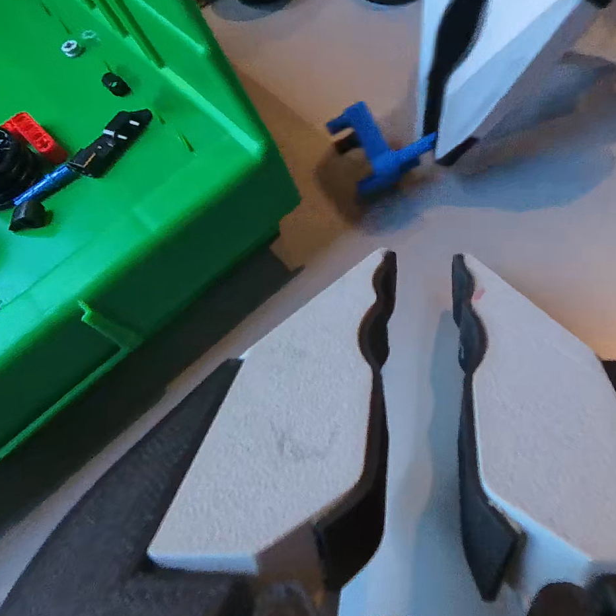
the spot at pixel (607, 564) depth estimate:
2.2 inches
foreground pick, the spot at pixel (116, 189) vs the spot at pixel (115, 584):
the spot at pixel (115, 584)
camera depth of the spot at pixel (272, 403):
3.5 inches
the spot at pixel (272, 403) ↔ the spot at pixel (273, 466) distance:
0.5 inches
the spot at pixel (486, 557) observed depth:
2.8 inches
